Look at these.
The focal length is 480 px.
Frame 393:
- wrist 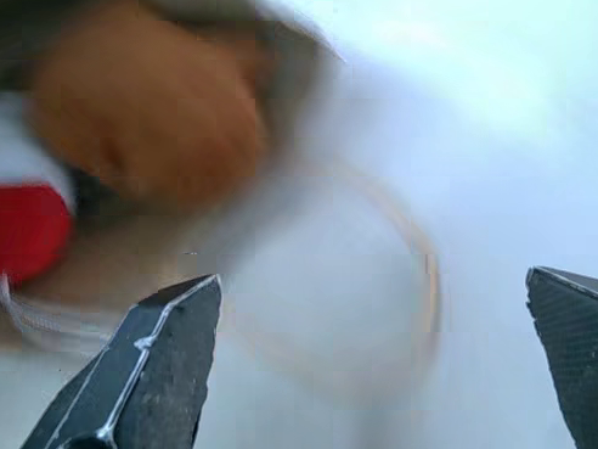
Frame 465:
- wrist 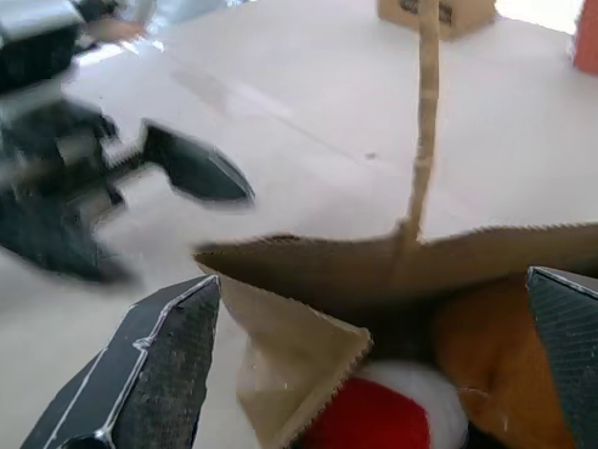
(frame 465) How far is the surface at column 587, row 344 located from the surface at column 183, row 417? 7.0 cm.
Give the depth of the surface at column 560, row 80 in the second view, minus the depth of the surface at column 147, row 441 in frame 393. 43.4 cm.
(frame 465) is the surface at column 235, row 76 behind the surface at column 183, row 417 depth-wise Yes.
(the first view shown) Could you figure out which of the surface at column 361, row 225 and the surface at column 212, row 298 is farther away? The surface at column 361, row 225.
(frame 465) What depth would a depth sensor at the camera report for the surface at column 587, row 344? 7.8 cm.
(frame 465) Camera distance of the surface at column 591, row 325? 7.7 cm.
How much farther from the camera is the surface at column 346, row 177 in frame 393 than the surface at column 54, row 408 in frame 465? 14.4 cm.
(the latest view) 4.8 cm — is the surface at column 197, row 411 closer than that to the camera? No.
